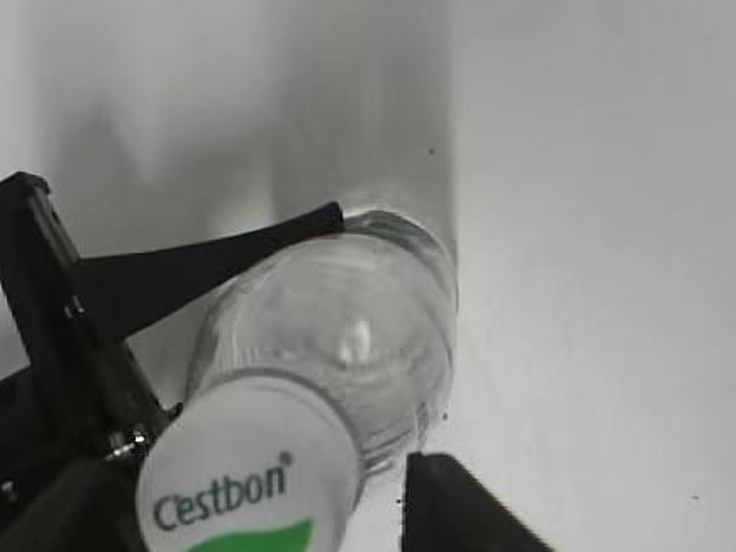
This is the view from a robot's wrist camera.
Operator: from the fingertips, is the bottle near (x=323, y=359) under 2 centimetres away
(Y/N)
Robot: N
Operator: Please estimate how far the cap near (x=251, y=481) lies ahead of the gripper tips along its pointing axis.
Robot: roughly 0.7 centimetres
